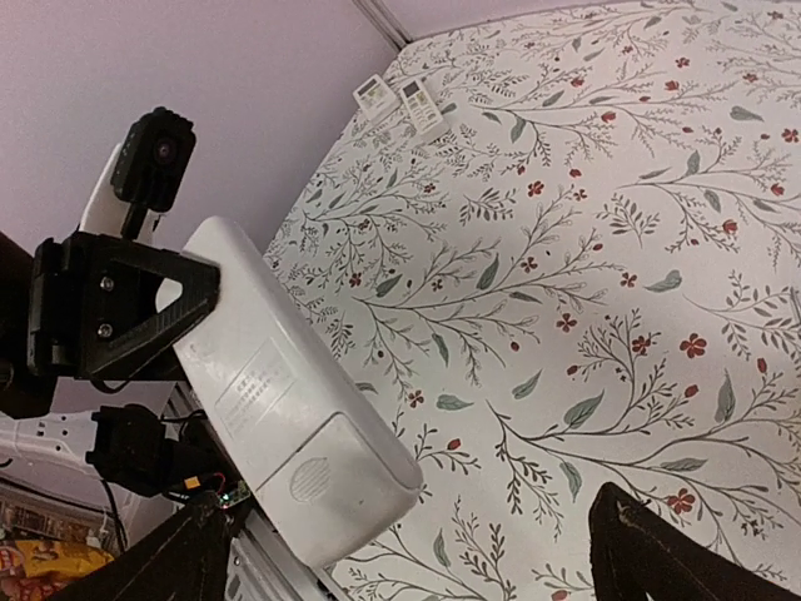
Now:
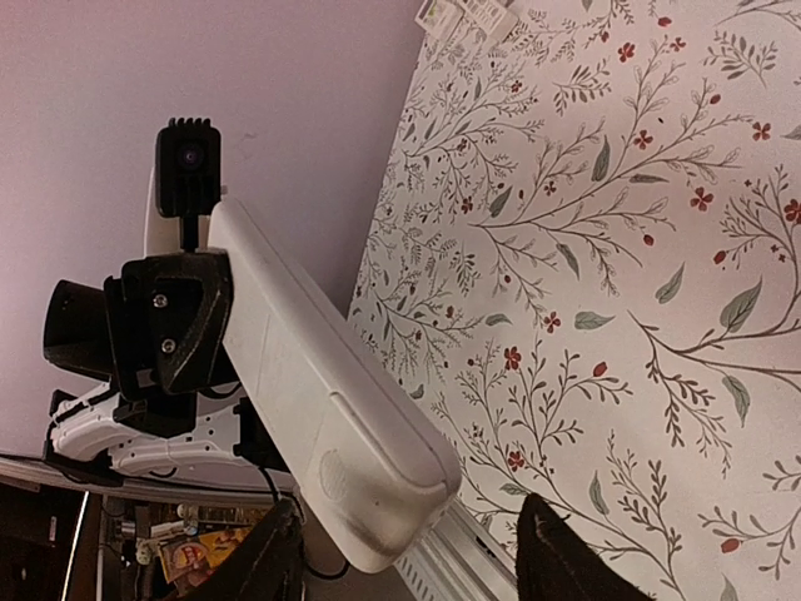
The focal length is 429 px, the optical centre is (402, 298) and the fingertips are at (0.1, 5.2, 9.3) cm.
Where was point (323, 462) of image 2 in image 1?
[301, 468]
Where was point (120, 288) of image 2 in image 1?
[62, 255]
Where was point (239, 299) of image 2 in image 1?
[224, 313]
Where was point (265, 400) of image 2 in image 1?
[231, 409]
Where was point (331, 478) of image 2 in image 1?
[306, 482]
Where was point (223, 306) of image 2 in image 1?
[200, 313]
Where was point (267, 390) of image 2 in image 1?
[236, 400]
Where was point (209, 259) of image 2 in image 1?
[199, 267]
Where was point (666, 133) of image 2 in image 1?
[550, 264]
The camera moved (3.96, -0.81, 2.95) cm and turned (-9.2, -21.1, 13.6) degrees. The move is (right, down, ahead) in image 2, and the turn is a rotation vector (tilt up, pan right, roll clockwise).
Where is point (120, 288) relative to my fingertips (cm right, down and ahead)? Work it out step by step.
Match in image 1: (62, 255)
Lens distortion: too large to triangulate
Depth by eye ≈ 18.1 cm
Right of the camera ≈ -14.0 cm
Down from the camera ≈ -0.5 cm
From the fingertips = (right, down, depth) − fingertips = (-14.0, -0.5, 18.1) − (0.1, 5.2, 9.3) = (-14.1, -5.7, 8.8) cm
Between the fingers? no
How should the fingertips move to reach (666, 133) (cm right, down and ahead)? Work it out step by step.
Match in image 1: (550, 264)
Lens distortion: too large to triangulate
Depth by eye ≈ 21.8 cm
Right of the camera ≈ 16.4 cm
Down from the camera ≈ -10.3 cm
From the fingertips = (right, down, depth) − fingertips = (16.4, -10.3, 21.8) − (0.1, 5.2, 9.3) = (16.3, -15.5, 12.5) cm
Between the fingers? no
